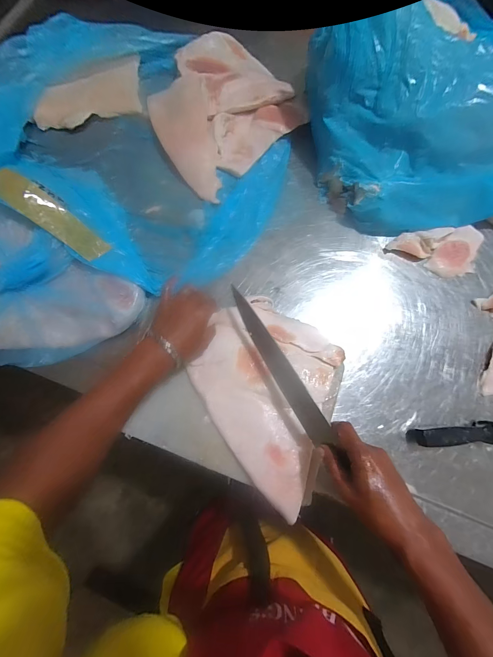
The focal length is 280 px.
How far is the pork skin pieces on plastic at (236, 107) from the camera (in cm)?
60.1
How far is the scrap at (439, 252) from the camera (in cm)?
53.2
